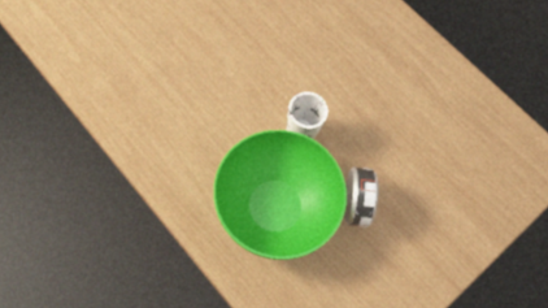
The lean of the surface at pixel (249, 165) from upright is 46 deg.
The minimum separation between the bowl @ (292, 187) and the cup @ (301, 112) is 0.6 centimetres.
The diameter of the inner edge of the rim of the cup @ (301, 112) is 5.2 centimetres.
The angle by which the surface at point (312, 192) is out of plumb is 53 deg.
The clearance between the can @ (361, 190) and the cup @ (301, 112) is 7.5 centimetres.
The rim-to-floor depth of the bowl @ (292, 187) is 7.4 centimetres.
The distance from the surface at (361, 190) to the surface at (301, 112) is 16.9 centimetres.
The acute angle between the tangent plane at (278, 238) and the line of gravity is 56 deg.
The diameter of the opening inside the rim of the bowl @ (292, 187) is 18.2 centimetres.
